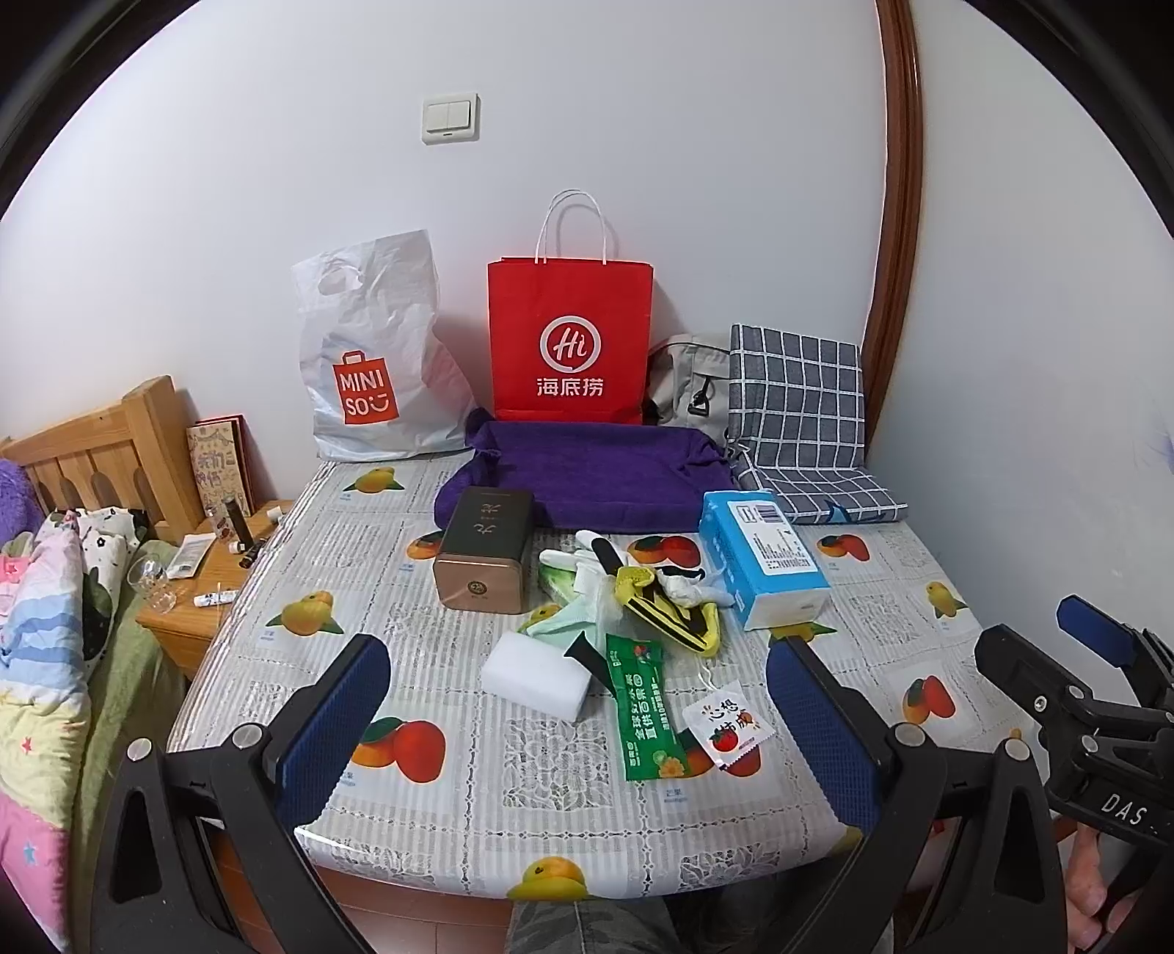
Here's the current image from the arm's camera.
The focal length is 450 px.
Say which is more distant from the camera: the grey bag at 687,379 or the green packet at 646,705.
the grey bag
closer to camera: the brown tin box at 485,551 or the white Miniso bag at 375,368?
the brown tin box
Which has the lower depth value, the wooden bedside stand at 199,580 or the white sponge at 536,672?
the white sponge
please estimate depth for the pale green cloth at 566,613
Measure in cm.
38.6 cm
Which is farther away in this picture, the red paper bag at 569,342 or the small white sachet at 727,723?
the red paper bag
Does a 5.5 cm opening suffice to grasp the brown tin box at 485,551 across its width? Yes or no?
no
